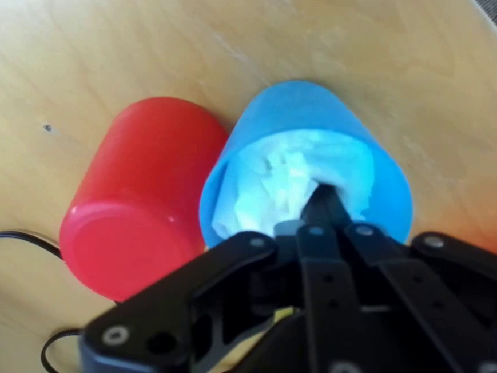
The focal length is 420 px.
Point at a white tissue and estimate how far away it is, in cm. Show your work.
Location: (298, 159)
Edge pixels: (219, 194), (373, 166)
Apparent span = sqrt((373 - 219)**2 + (194 - 166)**2) = 157 px
Actual span ~ 5.9 cm
Distance = focal length * actual span / apparent span = 420 * 5.9 / 157 = 15.8 cm
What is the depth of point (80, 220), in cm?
16.1
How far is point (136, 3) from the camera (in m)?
0.200
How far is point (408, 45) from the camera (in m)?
0.201
